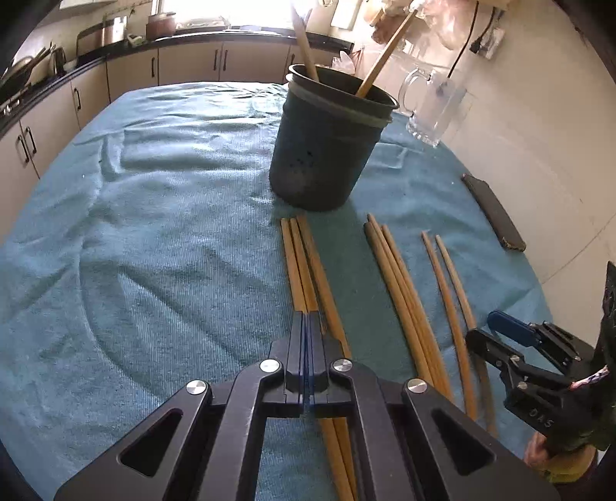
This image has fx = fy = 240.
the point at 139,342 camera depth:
10.3 centimeters.
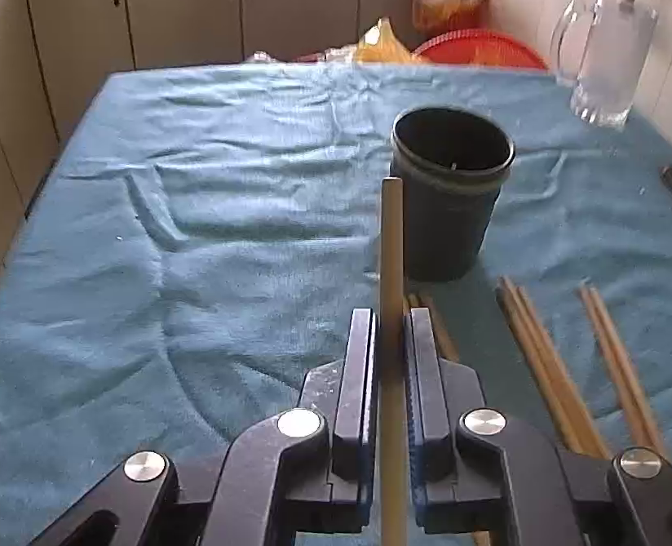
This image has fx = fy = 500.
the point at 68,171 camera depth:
43.1 centimeters.
